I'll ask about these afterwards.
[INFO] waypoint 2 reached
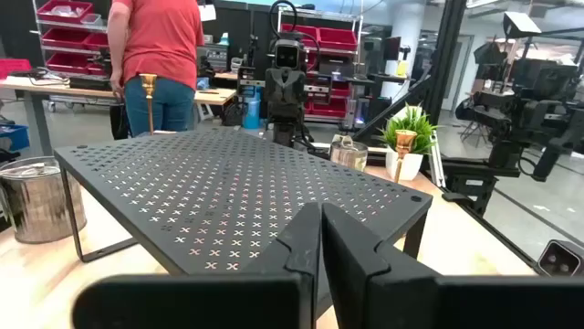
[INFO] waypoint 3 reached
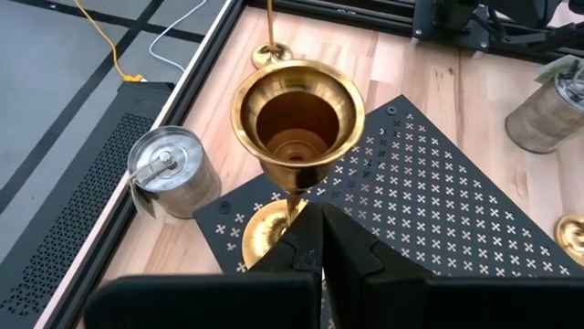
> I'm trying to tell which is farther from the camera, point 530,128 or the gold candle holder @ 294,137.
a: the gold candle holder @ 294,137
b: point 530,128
b: point 530,128
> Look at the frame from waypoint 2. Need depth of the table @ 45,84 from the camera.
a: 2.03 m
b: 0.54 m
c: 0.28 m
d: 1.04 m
a: 2.03 m
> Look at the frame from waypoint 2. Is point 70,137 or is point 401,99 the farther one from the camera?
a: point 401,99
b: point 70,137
b: point 70,137
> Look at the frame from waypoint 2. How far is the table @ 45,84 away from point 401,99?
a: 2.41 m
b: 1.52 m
a: 2.41 m
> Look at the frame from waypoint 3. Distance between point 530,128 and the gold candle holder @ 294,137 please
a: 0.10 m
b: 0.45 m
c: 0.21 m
b: 0.45 m
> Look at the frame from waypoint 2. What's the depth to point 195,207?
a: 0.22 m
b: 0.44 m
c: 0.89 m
a: 0.22 m
